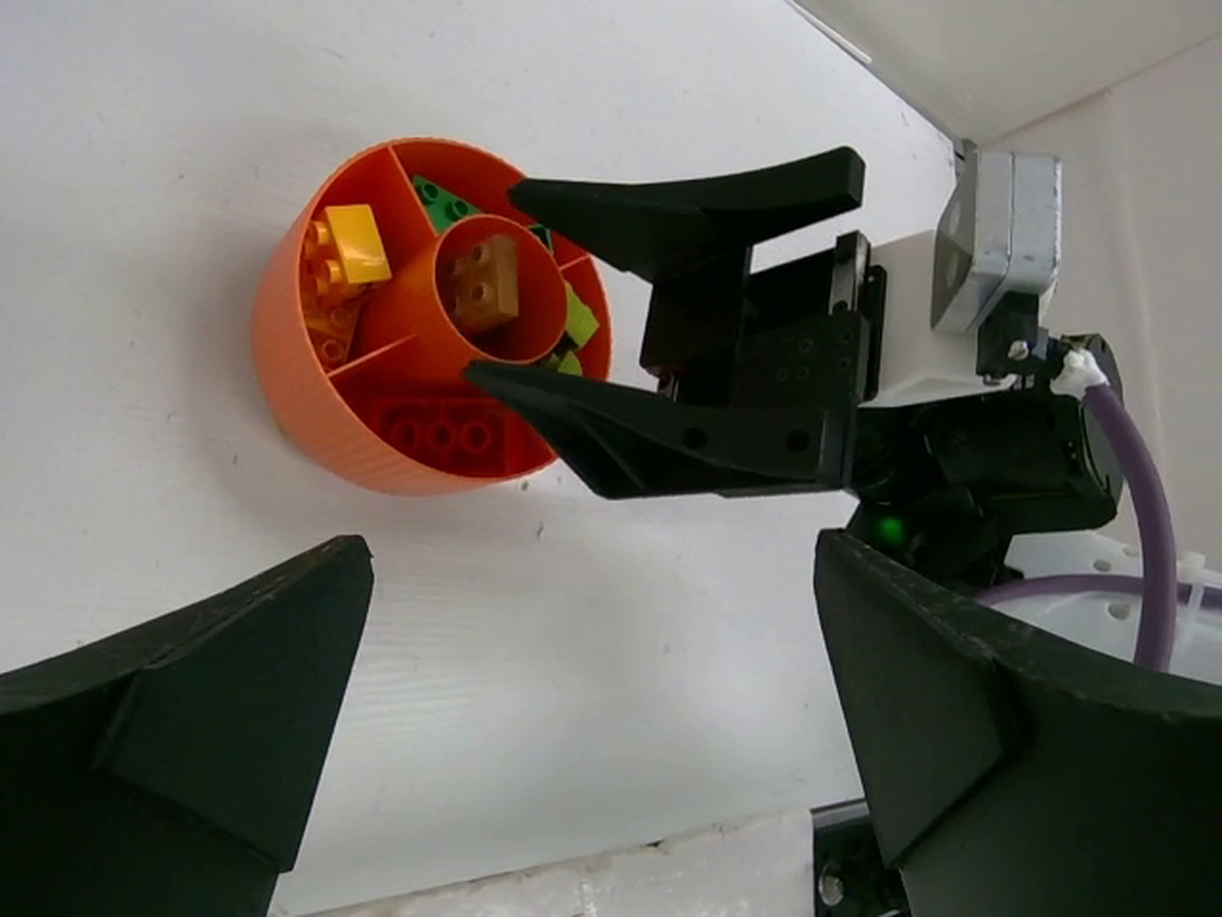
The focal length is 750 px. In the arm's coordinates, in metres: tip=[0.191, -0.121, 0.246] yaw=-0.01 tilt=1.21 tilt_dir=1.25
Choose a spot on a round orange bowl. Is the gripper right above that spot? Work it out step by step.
Round orange bowl: at (354, 442)
Going straight down, the gripper lands at: (270, 597)
Error right in the image: about 0.006 m
Error up in the image: about 0.057 m
Image right, in the arm's axes = (cos(yaw), sin(yaw)) = (cos(-0.01), sin(-0.01)) = (1.000, -0.010)
Image up, in the arm's axes = (-sin(yaw), cos(yaw)) = (0.010, 1.000)
Move = error right * image right + error up * image up = 0.006 * (1.000, -0.010) + 0.057 * (0.010, 1.000) = (0.007, 0.057) m
Target = tip + move = (0.191, -0.121) + (0.007, 0.057) = (0.198, -0.064) m
Distance to move = sqrt(0.007^2 + 0.057^2) = 0.057 m
Lined up (within 0.02 m)? 0.057 >= 0.02, so no
